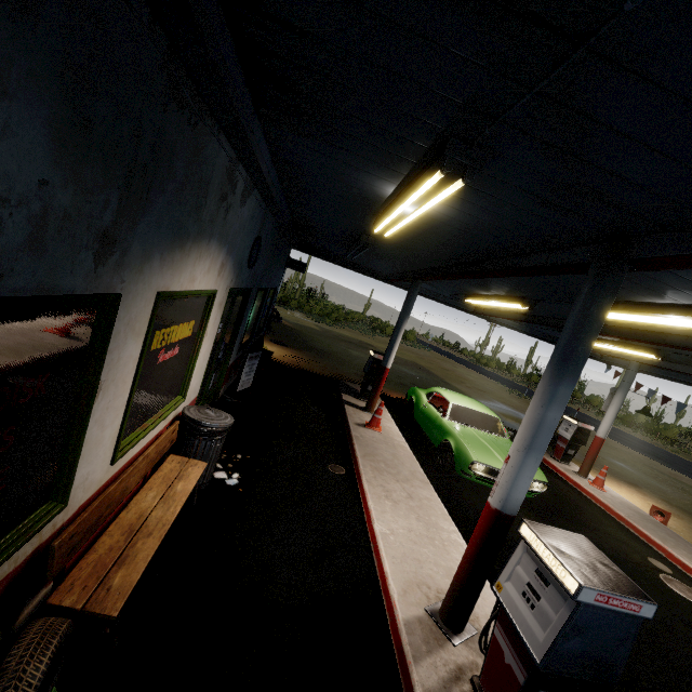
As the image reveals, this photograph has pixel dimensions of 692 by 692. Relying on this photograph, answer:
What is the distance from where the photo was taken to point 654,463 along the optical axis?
18297 millimetres

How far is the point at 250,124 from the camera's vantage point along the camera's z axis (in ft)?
9.61

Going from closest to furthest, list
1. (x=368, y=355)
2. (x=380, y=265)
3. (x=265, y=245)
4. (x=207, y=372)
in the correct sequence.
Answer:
(x=207, y=372), (x=265, y=245), (x=380, y=265), (x=368, y=355)

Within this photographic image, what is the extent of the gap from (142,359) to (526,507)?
8.14 meters

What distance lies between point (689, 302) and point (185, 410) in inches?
248

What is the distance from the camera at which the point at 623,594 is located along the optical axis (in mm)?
2377

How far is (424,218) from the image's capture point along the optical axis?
453 cm

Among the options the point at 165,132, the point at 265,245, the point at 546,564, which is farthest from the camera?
the point at 265,245

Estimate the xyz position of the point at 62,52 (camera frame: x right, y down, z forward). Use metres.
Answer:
(-1.08, -1.12, 1.32)

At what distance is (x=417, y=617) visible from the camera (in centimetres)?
353

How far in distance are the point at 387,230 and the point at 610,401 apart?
997 cm

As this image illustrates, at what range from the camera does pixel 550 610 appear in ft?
8.27

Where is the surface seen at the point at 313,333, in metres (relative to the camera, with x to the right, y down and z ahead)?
(-2.37, -0.90, 24.91)

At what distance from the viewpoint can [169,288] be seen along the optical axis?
3021 millimetres

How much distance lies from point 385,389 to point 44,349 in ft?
42.1

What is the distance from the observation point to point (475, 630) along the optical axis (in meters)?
3.58

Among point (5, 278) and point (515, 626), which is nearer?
point (5, 278)

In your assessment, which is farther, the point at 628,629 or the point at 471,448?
the point at 471,448

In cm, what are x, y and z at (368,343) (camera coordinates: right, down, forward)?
(211, -26, 3291)

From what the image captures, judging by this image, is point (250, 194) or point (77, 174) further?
point (250, 194)

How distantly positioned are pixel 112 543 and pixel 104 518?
239 millimetres

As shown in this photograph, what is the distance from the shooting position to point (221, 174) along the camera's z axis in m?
3.35

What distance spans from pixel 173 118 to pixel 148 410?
9.12 ft
